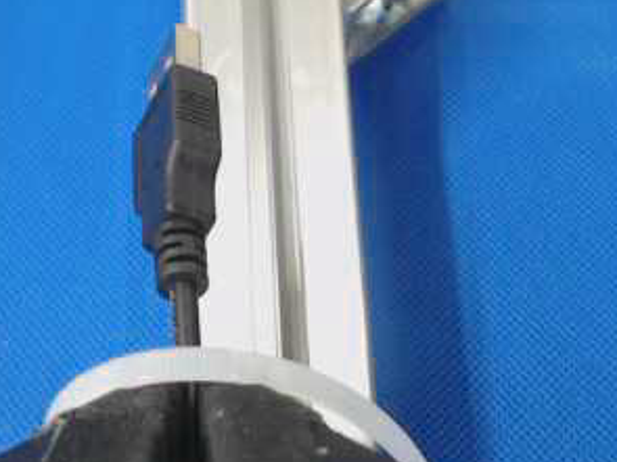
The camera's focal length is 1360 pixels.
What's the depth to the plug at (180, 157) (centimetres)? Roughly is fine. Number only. 17
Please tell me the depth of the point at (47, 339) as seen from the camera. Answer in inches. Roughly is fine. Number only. 10
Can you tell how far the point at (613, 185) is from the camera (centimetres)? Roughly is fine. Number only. 28
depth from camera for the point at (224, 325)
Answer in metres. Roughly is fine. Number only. 0.22
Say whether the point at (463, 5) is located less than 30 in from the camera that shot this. Yes
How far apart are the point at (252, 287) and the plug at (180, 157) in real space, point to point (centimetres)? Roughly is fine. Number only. 6
